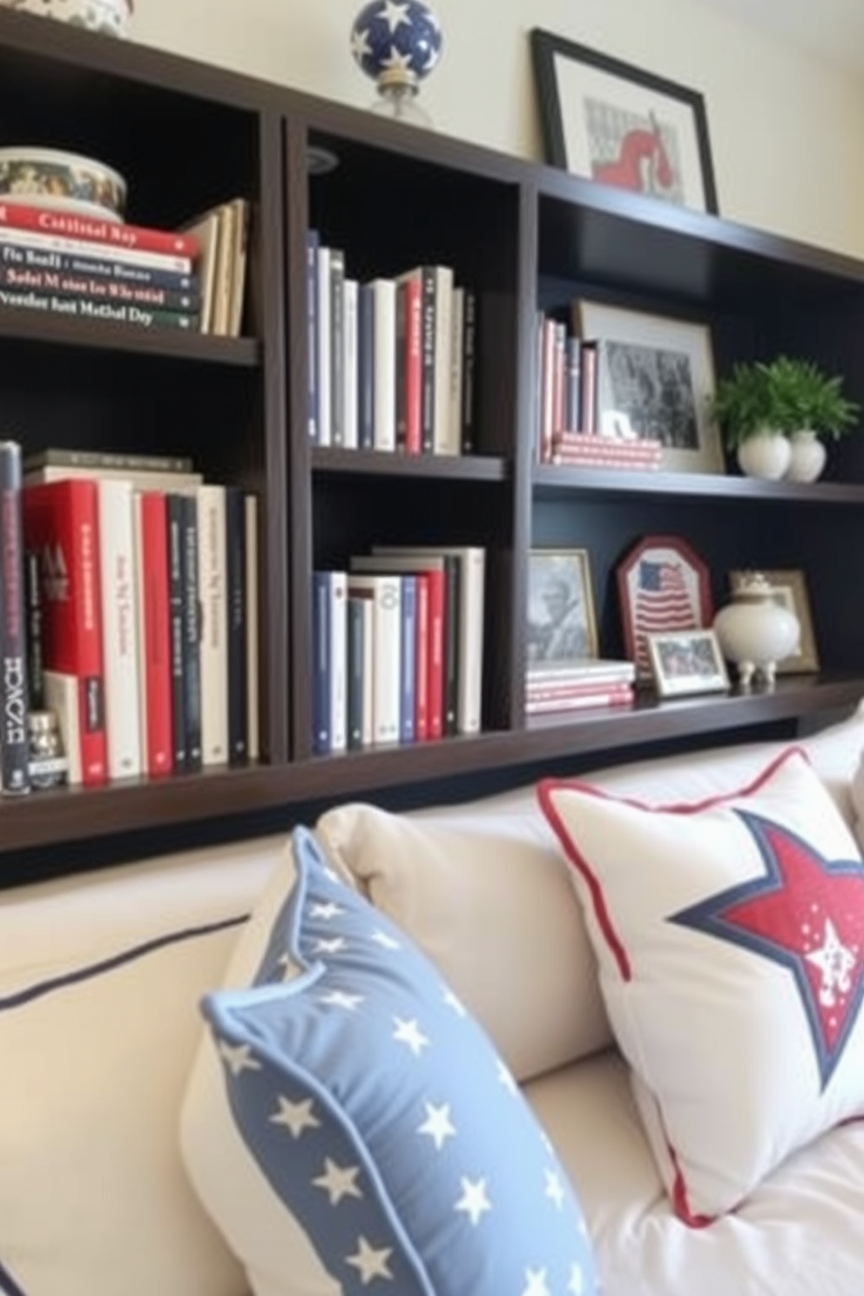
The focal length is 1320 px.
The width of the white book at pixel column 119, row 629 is three centimetres.
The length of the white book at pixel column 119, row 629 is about twenty-six centimetres.
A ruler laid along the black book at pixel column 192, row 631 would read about twenty-six centimetres.
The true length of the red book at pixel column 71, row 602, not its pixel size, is twenty-seven centimetres.
